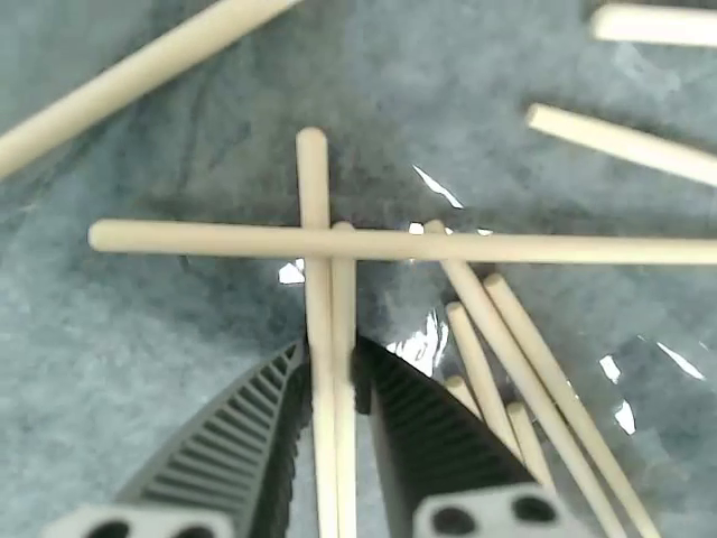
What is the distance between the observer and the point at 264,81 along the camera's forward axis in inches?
3.29

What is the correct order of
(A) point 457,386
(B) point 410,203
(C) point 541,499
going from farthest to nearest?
(A) point 457,386 → (B) point 410,203 → (C) point 541,499

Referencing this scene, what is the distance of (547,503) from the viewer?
74mm

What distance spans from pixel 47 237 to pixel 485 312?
88 millimetres

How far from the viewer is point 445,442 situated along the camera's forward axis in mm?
90

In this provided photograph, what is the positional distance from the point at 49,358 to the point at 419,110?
90 millimetres

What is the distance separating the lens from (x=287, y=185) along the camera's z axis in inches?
3.67

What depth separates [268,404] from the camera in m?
0.098

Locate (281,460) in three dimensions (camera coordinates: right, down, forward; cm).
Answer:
(-1.4, 3.5, 9.3)

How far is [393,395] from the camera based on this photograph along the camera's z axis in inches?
4.02

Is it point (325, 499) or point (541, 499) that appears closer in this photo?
point (541, 499)

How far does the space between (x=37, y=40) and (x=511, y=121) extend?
7.9cm

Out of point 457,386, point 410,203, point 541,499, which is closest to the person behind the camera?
point 541,499

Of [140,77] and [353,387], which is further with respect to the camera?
[353,387]

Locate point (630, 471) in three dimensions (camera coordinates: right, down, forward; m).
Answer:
(0.080, 0.059, 0.149)

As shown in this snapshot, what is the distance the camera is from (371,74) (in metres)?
0.085

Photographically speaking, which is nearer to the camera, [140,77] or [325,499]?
[140,77]

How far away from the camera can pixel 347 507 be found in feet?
0.446

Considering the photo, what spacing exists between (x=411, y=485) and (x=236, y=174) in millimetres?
61

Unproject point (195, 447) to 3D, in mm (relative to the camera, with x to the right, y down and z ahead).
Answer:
(-28, 31, 88)

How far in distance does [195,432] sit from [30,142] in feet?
0.184

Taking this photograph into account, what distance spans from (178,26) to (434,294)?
0.070 meters

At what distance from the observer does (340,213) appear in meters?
0.097
